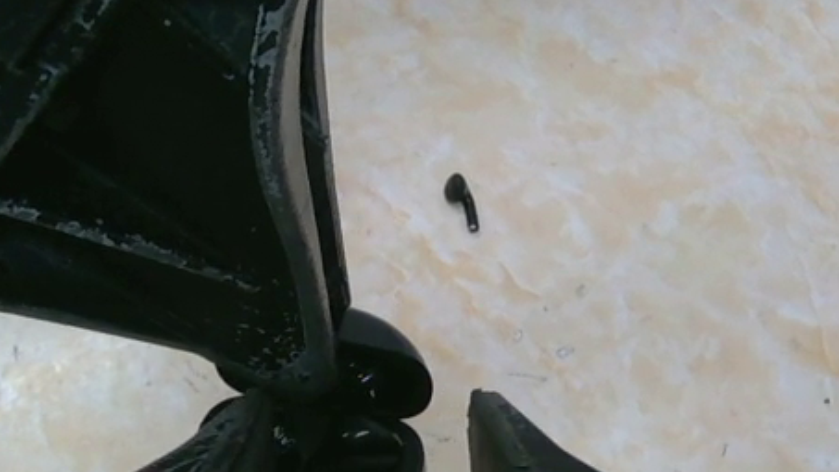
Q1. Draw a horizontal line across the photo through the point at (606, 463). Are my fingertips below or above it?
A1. In the photo, the fingertips are above the point at (606, 463).

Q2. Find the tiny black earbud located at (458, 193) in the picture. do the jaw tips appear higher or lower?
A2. In the picture, the jaw tips appear lower than the tiny black earbud located at (458, 193).

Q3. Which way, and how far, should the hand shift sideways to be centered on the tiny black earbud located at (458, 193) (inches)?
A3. The lateral offset of the tiny black earbud located at (458, 193) from the gripper fingertips is 1.5in to the right.

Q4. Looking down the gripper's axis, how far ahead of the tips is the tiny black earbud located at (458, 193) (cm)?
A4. Moving straight along its axis, the tool tip reaches the level of the tiny black earbud located at (458, 193) after 21.7cm.

